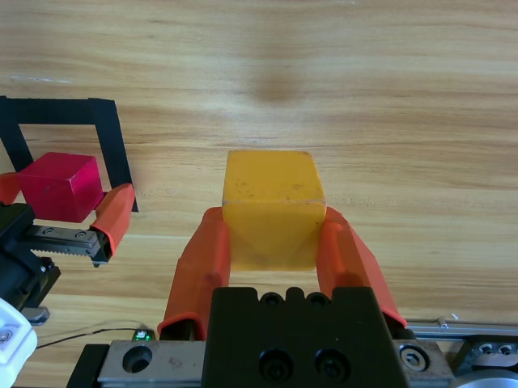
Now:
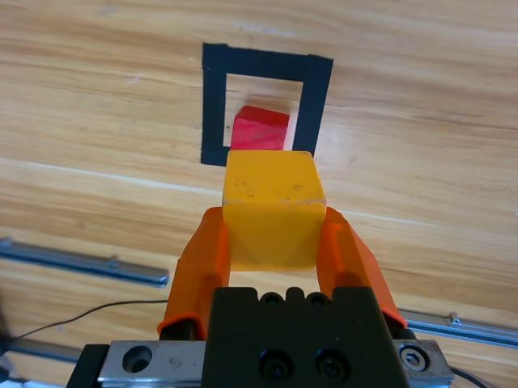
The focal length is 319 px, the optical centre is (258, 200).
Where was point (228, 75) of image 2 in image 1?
[20, 125]
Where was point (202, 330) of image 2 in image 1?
on the gripper
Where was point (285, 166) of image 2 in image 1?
moved
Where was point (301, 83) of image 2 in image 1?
[93, 126]
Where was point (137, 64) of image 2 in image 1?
out of view
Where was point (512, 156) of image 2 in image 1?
[318, 172]
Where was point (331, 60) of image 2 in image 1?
[112, 101]
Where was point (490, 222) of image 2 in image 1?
hidden
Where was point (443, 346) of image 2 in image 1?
hidden
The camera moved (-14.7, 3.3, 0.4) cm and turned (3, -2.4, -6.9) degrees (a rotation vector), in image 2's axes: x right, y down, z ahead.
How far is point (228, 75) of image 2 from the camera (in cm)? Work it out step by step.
Match in image 1: (20, 125)
Lens distortion: small
Without the rotation = (20, 125) rotated by (-3, 2.4, 6.9) degrees = (52, 118)
Parallax in x = 52 - 228 = -176 px
Pixels from centre = 52 - 258 = -206 px
Depth = (focal length × move right - pixels from centre × move ahead) / parallax = (319 × (-14.7) - (-206) × 0.4) / (-176) = (-4689.3 - (-82.4)) / (-176) = -4606.9 / (-176) = 26.2 cm
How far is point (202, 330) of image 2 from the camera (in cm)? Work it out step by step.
Match in image 1: it moves with the camera, so can't triangulate
Estimated depth ≈ 8.9 cm
